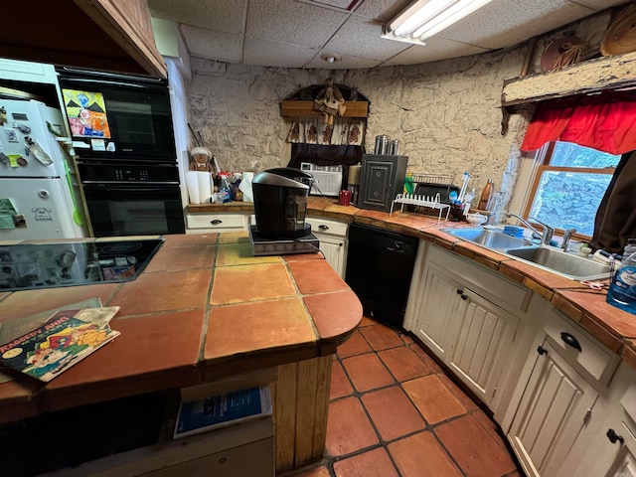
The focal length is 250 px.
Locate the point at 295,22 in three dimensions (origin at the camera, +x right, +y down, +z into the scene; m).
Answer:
(-0.15, -1.42, 1.63)

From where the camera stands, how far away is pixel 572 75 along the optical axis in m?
1.41

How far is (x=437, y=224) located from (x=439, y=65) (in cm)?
140

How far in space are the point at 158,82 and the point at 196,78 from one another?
2.73 ft

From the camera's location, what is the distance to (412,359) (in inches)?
69.7

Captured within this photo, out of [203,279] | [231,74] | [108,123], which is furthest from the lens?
[231,74]

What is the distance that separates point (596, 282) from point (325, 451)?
1.42 metres

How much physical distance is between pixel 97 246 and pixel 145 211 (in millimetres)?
1022

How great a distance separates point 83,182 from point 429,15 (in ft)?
8.35

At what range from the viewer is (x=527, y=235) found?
179 centimetres

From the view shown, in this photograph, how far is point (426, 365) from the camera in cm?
173

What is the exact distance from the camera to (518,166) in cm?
189

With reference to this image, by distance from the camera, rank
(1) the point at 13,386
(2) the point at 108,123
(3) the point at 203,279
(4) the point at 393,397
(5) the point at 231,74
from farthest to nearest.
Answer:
1. (5) the point at 231,74
2. (2) the point at 108,123
3. (4) the point at 393,397
4. (3) the point at 203,279
5. (1) the point at 13,386

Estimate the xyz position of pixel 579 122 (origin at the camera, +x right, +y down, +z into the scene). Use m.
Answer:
(1.58, -0.70, 1.49)

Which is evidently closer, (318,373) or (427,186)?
(318,373)

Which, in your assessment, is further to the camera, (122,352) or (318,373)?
(318,373)

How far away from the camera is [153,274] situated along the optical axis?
863 mm

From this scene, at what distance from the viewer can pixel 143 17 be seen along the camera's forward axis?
75cm

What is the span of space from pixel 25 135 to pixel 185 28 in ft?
4.30

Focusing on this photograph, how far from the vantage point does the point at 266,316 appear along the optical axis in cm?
66

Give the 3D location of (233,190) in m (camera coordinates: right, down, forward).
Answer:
(-0.82, -0.46, 2.39)

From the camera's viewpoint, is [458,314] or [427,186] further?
[427,186]

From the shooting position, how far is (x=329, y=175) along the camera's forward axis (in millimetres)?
2584
